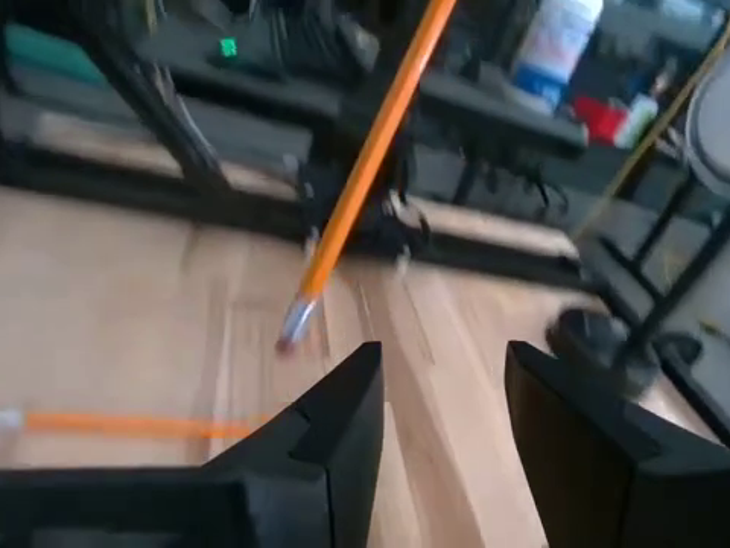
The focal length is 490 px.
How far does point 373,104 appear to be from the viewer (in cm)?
47.6

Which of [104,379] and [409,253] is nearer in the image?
[104,379]

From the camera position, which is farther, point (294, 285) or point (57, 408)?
point (294, 285)

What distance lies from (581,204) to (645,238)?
0.552 meters

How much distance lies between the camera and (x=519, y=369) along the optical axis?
9.0cm

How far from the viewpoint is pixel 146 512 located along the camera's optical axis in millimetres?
37

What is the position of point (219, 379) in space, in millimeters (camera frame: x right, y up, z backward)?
(-102, -75, -359)

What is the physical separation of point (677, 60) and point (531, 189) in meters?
1.318

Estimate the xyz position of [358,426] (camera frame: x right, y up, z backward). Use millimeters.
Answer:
(-1, -23, -75)

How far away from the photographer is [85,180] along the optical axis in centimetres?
48.8

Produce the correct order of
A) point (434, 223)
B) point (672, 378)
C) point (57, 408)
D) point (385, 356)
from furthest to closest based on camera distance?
point (434, 223), point (672, 378), point (385, 356), point (57, 408)

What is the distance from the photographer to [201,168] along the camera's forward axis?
1.586 ft

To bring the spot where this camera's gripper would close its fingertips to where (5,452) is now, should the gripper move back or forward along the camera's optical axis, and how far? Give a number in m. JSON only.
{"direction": "forward", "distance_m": 0.169}

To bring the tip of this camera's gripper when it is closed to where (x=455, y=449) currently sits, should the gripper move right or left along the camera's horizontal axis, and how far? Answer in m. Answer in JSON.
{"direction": "right", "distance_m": 0.050}

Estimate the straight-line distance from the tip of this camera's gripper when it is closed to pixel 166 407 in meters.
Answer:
0.273

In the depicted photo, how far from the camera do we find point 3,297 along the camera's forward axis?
36.4cm

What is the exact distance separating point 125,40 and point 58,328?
0.242m

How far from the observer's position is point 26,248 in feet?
1.348

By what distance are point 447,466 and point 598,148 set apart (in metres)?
2.352

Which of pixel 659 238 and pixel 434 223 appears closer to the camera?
pixel 434 223

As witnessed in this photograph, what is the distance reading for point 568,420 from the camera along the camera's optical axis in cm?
7.1

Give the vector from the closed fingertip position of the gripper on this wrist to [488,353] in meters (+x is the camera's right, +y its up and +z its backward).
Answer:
(0.104, -0.061, -0.373)

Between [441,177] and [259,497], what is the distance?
3.279 m

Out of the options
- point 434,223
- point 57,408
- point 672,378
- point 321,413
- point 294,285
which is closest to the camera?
point 321,413

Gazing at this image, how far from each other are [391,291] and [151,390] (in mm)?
258

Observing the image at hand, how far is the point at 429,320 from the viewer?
1.635 ft

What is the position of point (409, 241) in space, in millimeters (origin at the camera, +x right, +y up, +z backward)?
(54, 38, -577)
